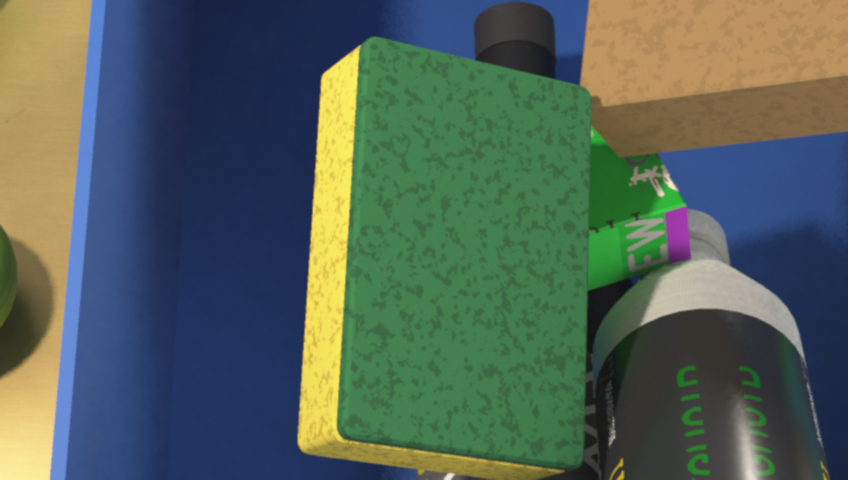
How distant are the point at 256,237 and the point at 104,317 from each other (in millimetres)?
167

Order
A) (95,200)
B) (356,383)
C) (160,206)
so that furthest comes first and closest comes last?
(160,206)
(95,200)
(356,383)

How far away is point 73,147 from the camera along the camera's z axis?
0.73 metres

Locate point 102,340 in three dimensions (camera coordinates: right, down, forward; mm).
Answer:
(-92, 29, 542)

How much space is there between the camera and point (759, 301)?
1.853 ft

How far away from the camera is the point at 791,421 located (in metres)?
0.52

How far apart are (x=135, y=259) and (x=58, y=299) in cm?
10.8

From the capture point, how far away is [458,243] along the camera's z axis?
20.70 inches

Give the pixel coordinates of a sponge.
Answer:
(448,267)

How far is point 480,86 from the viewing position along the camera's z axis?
542mm

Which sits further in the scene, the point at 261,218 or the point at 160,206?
the point at 261,218

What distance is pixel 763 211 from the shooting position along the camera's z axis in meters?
0.71

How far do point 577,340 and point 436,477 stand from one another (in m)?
0.09

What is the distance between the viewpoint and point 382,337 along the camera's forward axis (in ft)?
1.67

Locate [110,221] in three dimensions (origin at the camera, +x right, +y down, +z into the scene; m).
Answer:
(-0.092, -0.005, 0.558)

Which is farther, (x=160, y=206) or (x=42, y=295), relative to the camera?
(x=42, y=295)

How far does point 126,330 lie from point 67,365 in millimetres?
83

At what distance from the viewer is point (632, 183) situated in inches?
22.98
